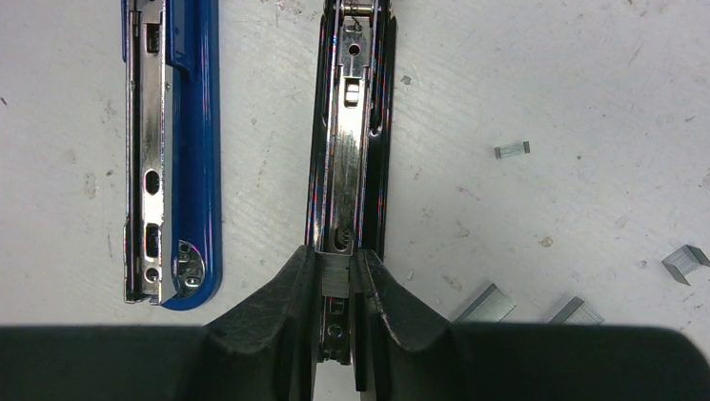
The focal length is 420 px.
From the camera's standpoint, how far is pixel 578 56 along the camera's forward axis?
0.176 meters

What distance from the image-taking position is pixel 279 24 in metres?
0.179

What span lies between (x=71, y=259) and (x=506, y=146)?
0.689 feet

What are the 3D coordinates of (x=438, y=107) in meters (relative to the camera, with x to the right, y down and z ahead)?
(0.036, -0.040, 0.181)

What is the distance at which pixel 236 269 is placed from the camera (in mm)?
192

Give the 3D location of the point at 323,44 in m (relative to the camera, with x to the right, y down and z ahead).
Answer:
(-0.012, -0.059, 0.157)

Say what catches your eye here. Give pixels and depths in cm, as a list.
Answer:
- black stapler [349,149]: 15.8 cm
- glossy blue stapler [192,119]: 17.4 cm

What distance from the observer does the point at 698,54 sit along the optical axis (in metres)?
0.174

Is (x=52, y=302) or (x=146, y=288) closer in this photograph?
(x=146, y=288)

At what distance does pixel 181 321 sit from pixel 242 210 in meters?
0.062

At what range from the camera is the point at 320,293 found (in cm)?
14.9

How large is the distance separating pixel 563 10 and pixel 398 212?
10.9 cm

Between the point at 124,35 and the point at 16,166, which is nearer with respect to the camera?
the point at 124,35

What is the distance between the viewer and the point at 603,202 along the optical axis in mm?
182

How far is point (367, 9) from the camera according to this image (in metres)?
0.155

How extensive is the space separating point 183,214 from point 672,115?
0.699ft

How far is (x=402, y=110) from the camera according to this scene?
0.181m
